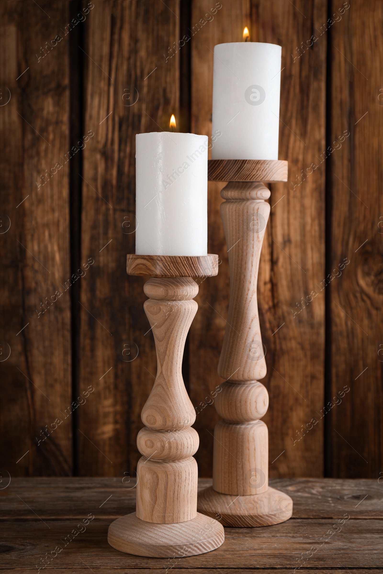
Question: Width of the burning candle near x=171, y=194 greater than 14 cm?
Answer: no

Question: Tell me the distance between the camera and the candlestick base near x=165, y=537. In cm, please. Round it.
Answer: 85

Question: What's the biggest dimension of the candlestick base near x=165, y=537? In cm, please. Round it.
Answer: 11

